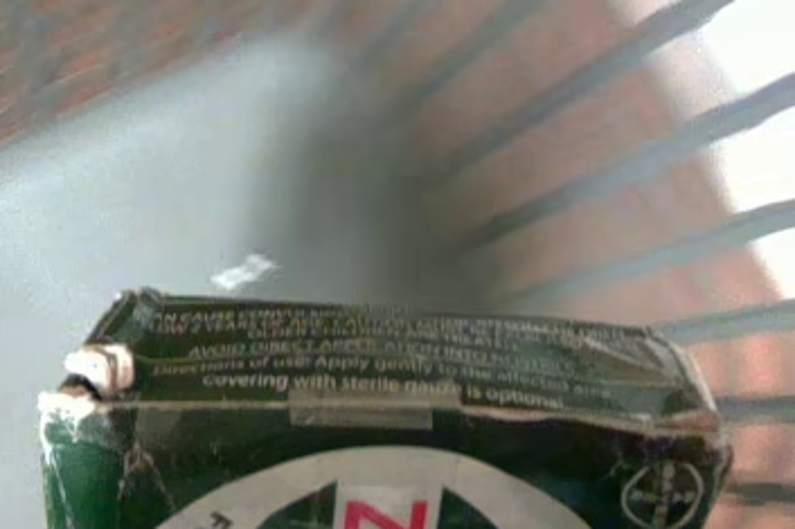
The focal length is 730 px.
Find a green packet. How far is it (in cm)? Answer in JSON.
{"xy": [381, 494], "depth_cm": 6.4}
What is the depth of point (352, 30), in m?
0.32
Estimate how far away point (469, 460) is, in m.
0.06
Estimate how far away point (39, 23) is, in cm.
22.6
